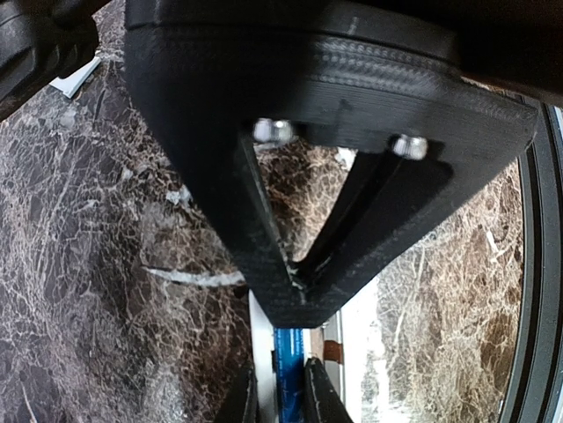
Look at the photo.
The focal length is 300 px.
Question: Which way is the blue battery near (288, 339) from the fingertips, left or right, and how far?
Answer: 0.2cm to the right

Question: Where does the blue battery near (288, 339) lie vertically with respect to the gripper's line of approach, according to the wrist camera?
Answer: 1.4cm up

